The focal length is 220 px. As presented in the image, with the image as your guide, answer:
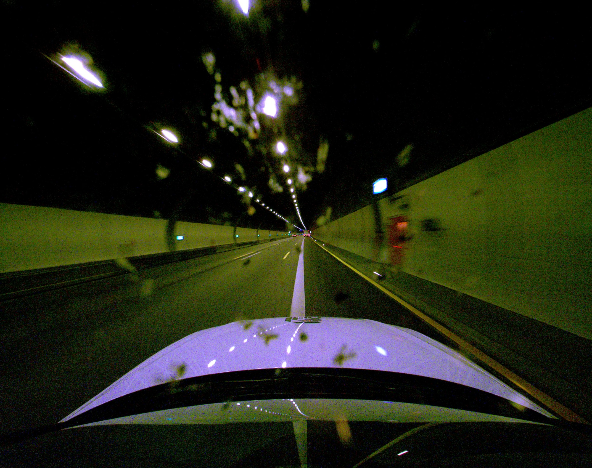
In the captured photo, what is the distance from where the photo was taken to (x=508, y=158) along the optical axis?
405cm

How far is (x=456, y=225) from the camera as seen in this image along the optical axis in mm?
5634

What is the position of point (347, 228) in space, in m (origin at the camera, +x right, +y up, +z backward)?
(4.22, 0.37, -19.81)

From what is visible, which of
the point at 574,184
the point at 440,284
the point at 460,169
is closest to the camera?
the point at 574,184

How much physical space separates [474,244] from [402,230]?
3914 mm

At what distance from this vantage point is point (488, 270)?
14.7 feet

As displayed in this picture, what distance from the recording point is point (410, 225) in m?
7.98

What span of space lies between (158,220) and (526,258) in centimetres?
2267

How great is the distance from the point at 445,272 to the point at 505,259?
165 cm

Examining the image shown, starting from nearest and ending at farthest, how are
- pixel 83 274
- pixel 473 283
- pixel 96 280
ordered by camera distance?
1. pixel 473 283
2. pixel 83 274
3. pixel 96 280

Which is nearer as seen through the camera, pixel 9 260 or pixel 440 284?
pixel 440 284

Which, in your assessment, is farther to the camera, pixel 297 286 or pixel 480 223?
pixel 297 286

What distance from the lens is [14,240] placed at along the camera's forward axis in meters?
9.93

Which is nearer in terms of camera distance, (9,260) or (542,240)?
(542,240)

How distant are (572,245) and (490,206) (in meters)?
1.59

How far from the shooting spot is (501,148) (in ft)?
13.5

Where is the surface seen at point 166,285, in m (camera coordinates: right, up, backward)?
(-4.16, -1.62, -6.89)

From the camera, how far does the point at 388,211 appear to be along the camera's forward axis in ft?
32.6

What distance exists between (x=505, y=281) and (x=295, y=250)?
17522mm

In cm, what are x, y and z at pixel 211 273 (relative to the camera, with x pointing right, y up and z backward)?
(-356, -161, -887)

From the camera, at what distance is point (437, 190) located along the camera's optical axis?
6.23 metres

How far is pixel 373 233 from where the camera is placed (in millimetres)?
12378

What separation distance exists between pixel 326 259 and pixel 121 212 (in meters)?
14.4
